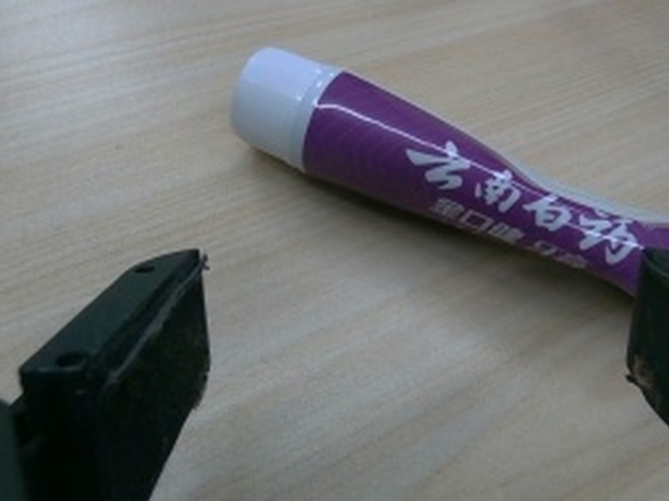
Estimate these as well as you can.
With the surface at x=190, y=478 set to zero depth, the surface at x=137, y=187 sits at 3.8 cm.
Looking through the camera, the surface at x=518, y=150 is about 17.0 cm away.
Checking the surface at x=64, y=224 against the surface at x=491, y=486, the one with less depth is the surface at x=491, y=486.
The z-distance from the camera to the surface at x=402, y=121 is 13.3 cm.
